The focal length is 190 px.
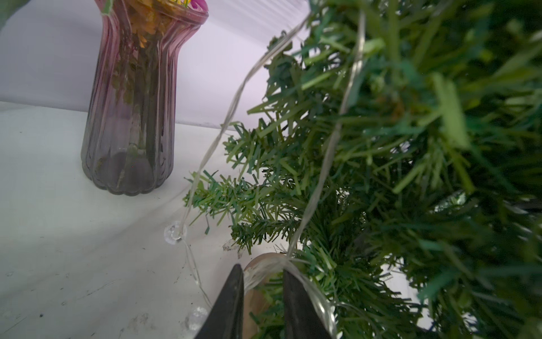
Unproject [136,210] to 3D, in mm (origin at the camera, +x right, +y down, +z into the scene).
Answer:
(-165, 52, 240)

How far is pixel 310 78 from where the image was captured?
0.211 feet

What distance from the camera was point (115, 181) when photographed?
0.23 m

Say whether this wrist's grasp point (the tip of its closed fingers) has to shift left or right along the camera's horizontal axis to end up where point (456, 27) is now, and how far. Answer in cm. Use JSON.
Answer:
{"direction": "right", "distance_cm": 4.7}

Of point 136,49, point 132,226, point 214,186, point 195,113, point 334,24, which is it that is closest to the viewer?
point 334,24

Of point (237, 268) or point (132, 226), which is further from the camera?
point (132, 226)

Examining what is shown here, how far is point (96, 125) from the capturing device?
20.0 cm

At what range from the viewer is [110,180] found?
0.23 m

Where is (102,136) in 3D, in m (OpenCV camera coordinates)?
(-0.176, -0.030, 0.204)

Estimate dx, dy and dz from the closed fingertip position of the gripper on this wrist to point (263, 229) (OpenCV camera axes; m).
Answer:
(-0.003, 0.007, 0.090)

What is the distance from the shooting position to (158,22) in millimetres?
149

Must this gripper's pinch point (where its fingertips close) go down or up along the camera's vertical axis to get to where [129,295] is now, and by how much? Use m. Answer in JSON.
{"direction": "down", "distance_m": 0.066}

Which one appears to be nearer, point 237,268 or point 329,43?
point 329,43

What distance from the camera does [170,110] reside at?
22.4 cm

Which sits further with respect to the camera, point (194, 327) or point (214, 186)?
point (194, 327)

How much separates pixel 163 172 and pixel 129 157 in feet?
0.16

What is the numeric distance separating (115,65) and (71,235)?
16.5 centimetres

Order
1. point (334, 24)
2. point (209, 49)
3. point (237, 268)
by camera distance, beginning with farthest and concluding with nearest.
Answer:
point (209, 49), point (237, 268), point (334, 24)

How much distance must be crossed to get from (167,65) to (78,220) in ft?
0.60

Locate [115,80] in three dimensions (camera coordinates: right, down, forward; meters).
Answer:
(-0.140, -0.075, 0.177)

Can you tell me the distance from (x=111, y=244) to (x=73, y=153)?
5.54 inches

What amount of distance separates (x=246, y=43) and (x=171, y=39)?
27.4 centimetres

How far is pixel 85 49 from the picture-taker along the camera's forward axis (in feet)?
0.94

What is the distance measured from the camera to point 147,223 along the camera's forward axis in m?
0.24

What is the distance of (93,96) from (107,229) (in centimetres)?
13.3

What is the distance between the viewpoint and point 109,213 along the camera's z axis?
0.22 meters

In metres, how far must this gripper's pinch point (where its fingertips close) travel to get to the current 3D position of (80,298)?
0.19
